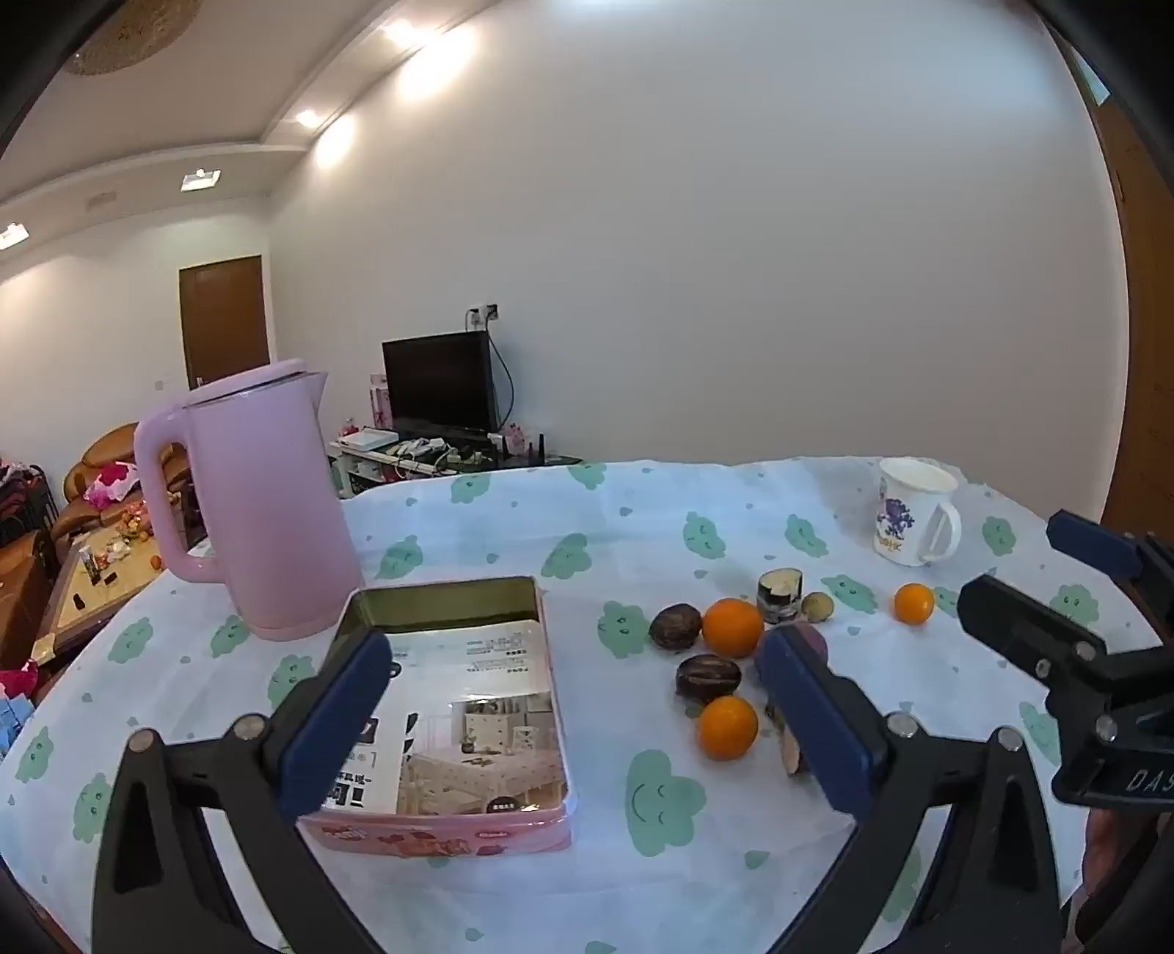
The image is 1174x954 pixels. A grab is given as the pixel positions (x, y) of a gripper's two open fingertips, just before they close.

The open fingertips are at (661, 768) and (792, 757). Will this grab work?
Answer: No

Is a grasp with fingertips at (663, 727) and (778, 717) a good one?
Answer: Yes

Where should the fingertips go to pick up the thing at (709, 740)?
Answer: [[680, 724], [771, 746]]

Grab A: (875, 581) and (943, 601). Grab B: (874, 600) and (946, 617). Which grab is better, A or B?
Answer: B

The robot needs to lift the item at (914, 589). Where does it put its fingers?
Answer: [[883, 614], [938, 609]]

